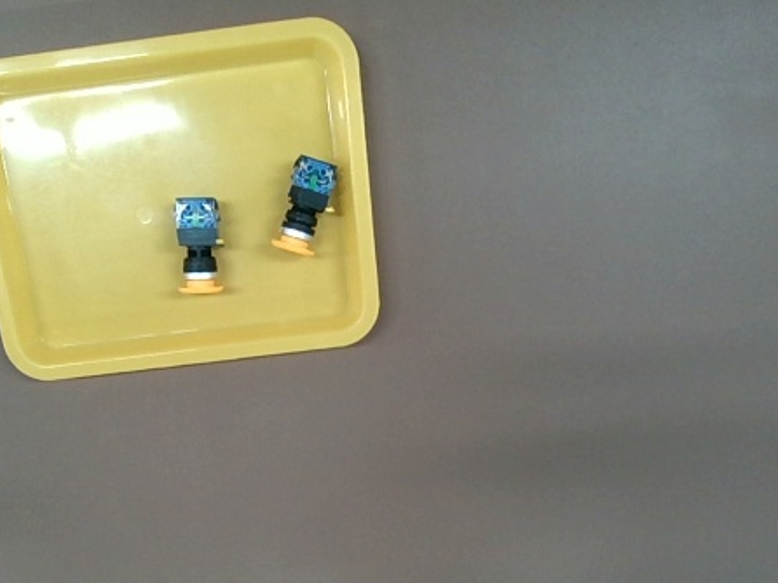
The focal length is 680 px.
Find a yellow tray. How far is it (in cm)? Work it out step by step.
Position in the image: (84, 142)
Edge pixels: (148, 40), (190, 362)
Size in pixels = √((190 − 148)² + (362 − 40)²) = 325 px
Actual size ≈ 26.7 cm
Distance = focal length × actual size ÷ size in pixels = 680 × 26.7 ÷ 325 = 55.9 cm
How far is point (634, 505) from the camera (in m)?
0.661
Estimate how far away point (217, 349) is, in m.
0.605
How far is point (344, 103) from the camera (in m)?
0.558
